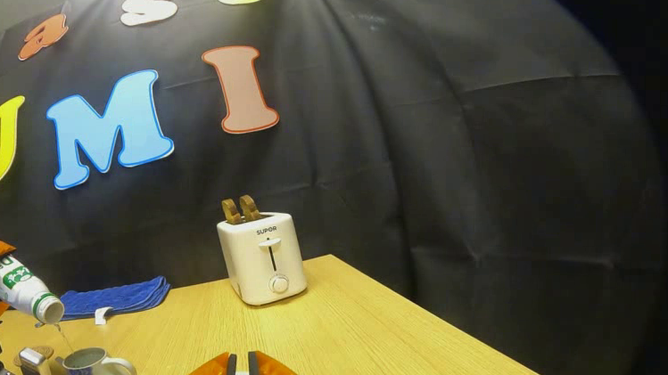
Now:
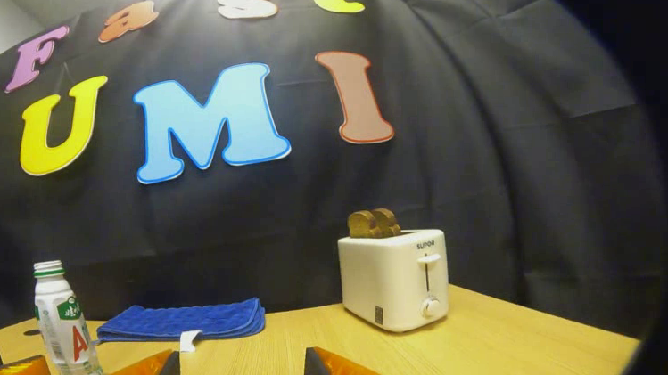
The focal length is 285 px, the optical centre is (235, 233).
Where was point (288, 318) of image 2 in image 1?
[185, 292]
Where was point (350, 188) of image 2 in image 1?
[236, 174]
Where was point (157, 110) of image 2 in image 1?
[65, 124]
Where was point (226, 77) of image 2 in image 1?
[120, 86]
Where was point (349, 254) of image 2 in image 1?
[221, 237]
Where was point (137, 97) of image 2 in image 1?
[49, 113]
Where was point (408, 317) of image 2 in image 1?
[260, 293]
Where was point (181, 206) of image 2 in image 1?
[91, 205]
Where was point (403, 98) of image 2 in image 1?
[291, 84]
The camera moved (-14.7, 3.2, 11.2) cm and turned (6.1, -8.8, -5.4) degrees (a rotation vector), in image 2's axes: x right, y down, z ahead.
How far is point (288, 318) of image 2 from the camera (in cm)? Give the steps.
Match in image 1: (185, 292)
Lens distortion: too large to triangulate
Depth ≈ 54.2 cm
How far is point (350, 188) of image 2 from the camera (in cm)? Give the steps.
Match in image 1: (236, 174)
Lens distortion: too large to triangulate
Depth ≈ 60.3 cm
